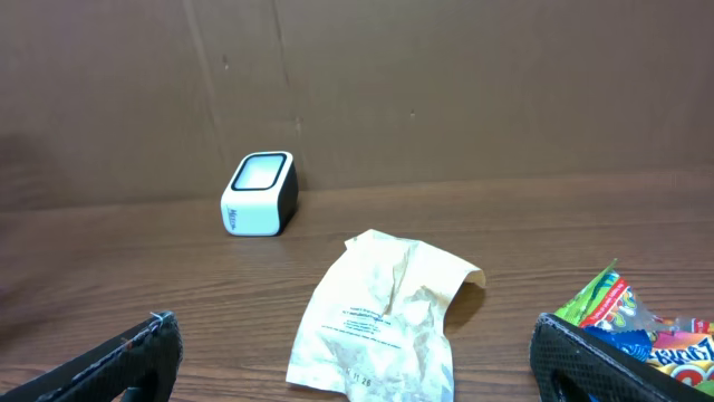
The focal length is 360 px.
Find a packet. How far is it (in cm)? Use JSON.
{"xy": [370, 353], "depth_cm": 26.8}
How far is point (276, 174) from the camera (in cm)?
53.4
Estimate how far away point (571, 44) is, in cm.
50.8
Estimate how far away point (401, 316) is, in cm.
30.3
